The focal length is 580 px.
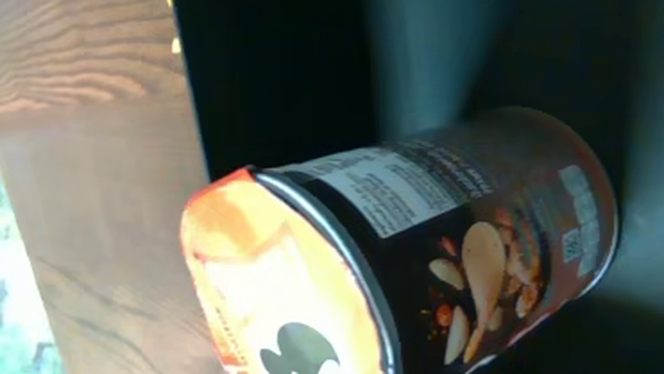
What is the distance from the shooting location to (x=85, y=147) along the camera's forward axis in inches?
20.14

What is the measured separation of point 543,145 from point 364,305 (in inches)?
3.24

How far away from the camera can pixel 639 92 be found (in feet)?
0.507

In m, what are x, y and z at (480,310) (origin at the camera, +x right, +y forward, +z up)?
(0.034, 0.128, -0.028)

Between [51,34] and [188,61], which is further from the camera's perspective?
[51,34]

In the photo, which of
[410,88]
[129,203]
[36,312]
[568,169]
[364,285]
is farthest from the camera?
[36,312]

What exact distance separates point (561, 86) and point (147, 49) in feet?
0.911

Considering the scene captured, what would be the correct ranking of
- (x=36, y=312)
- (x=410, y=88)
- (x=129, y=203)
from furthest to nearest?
(x=36, y=312), (x=129, y=203), (x=410, y=88)

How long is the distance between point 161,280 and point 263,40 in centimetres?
31.3

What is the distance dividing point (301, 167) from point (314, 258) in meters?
0.024

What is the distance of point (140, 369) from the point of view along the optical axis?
56.9cm

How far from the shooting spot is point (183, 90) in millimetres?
353

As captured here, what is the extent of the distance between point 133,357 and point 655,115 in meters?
0.540

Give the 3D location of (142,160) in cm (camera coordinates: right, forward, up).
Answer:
(-13.5, 42.6, 1.8)

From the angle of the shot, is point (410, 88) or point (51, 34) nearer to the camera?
point (410, 88)

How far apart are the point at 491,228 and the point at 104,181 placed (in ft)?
1.396

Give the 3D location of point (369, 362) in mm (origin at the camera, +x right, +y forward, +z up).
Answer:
(7, 111, -34)

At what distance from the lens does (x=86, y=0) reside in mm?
424

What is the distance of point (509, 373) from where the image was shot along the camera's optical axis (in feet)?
0.680

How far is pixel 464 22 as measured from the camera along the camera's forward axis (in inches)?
7.55

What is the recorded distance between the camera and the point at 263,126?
19.5 cm

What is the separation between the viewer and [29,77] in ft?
1.887

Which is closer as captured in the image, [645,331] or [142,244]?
[645,331]
